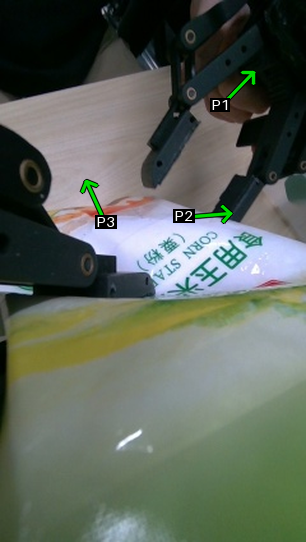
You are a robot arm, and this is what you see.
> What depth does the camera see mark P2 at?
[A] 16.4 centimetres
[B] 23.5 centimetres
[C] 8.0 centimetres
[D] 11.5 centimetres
[A]
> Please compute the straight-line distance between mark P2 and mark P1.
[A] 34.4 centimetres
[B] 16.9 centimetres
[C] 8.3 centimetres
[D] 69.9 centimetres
[C]
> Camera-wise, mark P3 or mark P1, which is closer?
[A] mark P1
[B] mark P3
[A]
